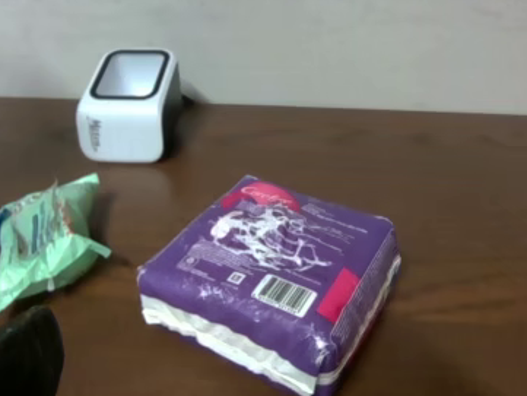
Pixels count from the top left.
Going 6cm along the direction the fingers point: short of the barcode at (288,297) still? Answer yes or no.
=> yes
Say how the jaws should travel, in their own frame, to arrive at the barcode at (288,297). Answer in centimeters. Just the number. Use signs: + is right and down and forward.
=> -0.3, 9.2, 12.8
